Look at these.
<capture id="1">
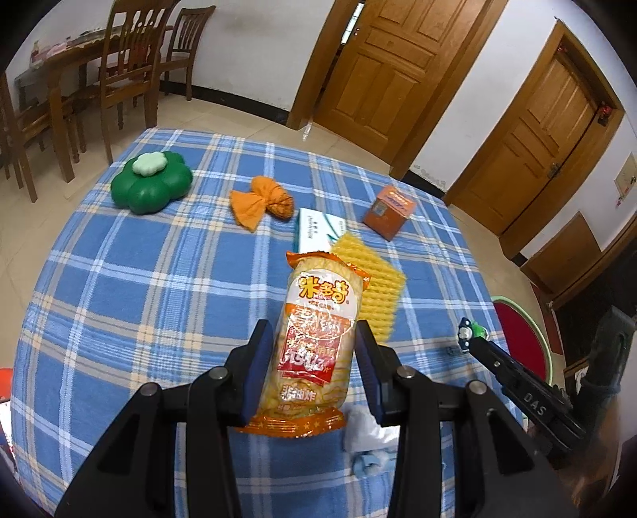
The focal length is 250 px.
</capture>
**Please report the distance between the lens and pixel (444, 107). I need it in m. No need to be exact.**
1.2m.

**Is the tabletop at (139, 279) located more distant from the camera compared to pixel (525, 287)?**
No.

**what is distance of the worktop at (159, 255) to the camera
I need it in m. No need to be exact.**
0.2m.

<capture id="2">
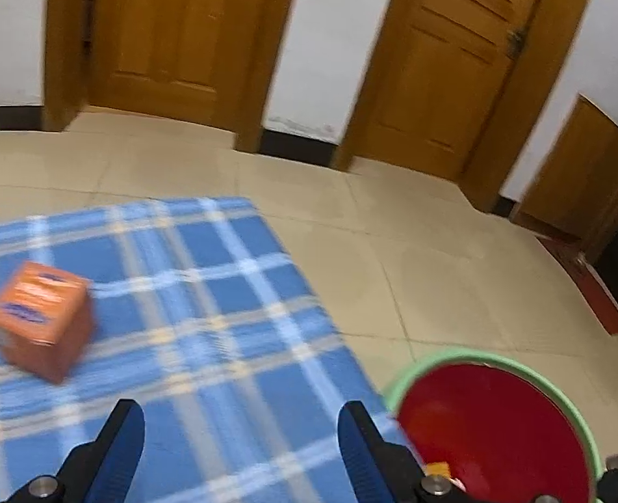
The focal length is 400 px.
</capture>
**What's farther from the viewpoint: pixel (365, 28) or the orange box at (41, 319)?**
Pixel (365, 28).

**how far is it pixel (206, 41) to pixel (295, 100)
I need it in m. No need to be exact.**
0.5m.

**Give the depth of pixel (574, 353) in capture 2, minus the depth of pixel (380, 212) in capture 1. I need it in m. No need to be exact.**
1.1m.

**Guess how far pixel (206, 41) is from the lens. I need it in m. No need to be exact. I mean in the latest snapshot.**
1.6m.

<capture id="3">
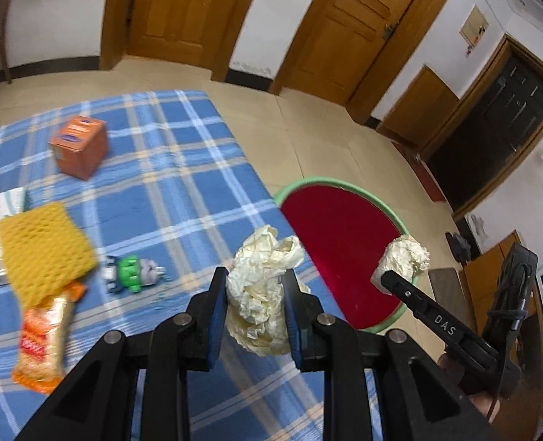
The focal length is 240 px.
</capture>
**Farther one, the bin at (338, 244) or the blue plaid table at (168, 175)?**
The bin.

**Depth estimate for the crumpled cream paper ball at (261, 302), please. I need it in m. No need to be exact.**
0.1m.

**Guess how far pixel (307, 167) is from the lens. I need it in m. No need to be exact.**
1.3m.

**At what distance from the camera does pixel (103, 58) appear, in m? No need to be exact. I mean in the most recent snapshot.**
1.1m.

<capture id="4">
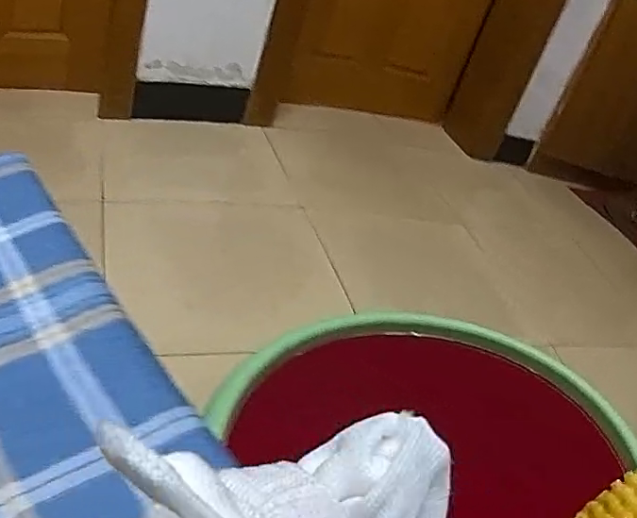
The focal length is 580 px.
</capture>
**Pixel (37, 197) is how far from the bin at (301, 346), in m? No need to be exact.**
0.2m.

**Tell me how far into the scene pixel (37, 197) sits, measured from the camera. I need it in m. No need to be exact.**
0.3m.

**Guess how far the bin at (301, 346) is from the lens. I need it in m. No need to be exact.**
0.3m.

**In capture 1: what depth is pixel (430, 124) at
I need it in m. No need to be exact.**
1.3m.

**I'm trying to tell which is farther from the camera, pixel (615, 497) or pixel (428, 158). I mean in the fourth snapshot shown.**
Pixel (428, 158).

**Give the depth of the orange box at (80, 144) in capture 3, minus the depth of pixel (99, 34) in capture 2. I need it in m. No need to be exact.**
-1.4m.

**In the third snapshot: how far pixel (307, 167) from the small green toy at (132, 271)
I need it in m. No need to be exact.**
1.2m.

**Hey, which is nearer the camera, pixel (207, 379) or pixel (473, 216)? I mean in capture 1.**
Pixel (207, 379).

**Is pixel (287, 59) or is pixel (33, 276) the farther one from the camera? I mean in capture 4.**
Pixel (287, 59).

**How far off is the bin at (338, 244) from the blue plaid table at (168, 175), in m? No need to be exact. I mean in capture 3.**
0.4m.

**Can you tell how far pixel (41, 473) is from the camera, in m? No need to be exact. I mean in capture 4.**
0.2m.

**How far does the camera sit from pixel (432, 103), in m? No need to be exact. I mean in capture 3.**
1.8m.

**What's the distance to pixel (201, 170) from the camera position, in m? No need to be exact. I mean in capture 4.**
1.5m.

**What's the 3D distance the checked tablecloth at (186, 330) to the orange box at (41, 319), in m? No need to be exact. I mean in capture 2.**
0.1m.

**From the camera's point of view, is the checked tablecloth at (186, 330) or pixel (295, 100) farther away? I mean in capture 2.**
Pixel (295, 100).

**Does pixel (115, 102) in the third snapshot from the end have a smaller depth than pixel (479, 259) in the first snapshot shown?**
No.

